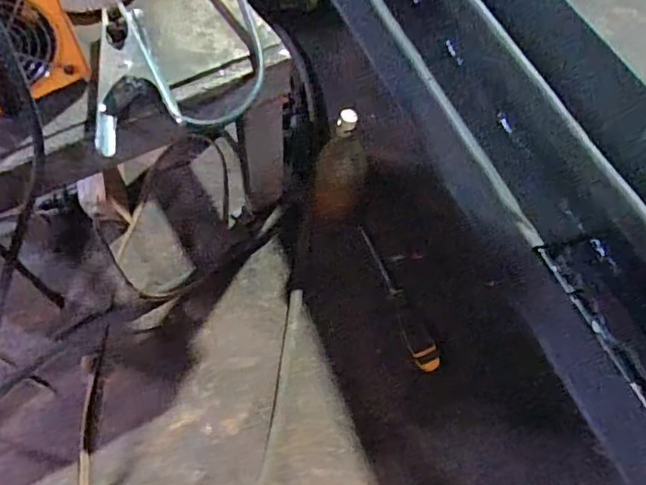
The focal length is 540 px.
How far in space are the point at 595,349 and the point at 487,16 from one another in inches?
12.72

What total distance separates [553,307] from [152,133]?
15.57 inches

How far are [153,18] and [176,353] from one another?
0.378m

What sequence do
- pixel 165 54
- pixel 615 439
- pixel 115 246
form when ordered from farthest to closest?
pixel 115 246, pixel 165 54, pixel 615 439

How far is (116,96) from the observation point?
0.484 m

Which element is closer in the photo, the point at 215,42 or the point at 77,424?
the point at 215,42

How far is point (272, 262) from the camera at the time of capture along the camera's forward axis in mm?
739

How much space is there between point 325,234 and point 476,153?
0.967ft

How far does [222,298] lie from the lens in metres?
0.696

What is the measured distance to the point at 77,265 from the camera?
71.0 centimetres

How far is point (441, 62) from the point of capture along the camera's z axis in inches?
24.35

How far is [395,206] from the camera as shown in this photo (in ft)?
2.581

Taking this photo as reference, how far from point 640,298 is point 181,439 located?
0.495 meters

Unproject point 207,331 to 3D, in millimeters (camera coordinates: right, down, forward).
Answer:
(-143, 111, 673)

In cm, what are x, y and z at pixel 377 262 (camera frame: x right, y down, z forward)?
(7.4, 2.8, 72.6)

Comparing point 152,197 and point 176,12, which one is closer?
point 176,12

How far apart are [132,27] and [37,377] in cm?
41.9

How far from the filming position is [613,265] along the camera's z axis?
47.5 cm

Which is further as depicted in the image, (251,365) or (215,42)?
(251,365)

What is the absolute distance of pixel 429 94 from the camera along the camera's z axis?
556 millimetres

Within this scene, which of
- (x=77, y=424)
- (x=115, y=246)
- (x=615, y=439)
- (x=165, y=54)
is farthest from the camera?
(x=115, y=246)

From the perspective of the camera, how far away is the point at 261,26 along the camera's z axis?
52.9 centimetres

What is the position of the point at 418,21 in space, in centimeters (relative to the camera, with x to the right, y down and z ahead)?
(11.5, -26.4, 63.7)
